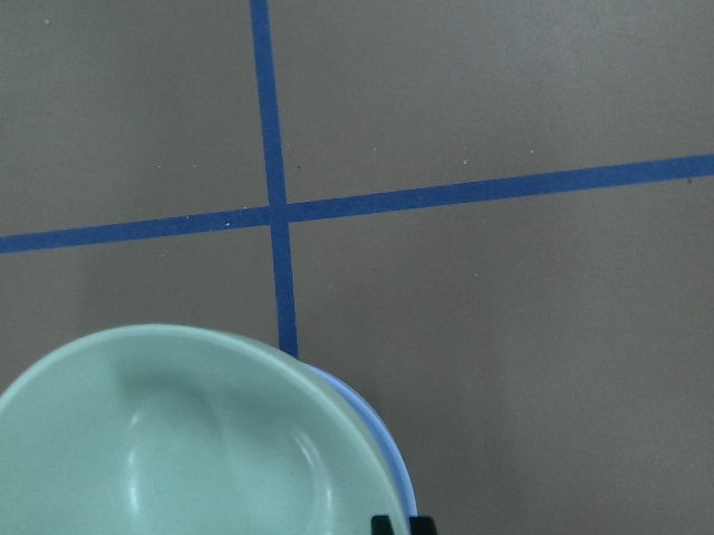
how far apart pixel (x=395, y=202) and pixel (x=99, y=133)
In centimeters, please.
Answer:
Roughly 17.6 centimeters.
Please report the distance between the lens and pixel (x=638, y=508). In centimeters, please.
Answer:
Roughly 24.0 centimeters.
Pixel (x=594, y=123) vs pixel (x=6, y=185): is the first one farther from the camera? (yes/no)
Answer:
No.
Report the point-to-point distance between pixel (x=258, y=215) and pixel (x=594, y=123). In centimeters, please.
Answer:
Roughly 17.5 centimeters.
Estimate depth: pixel (x=258, y=215). In centimeters, please.
Answer:
Roughly 27.7 centimeters.
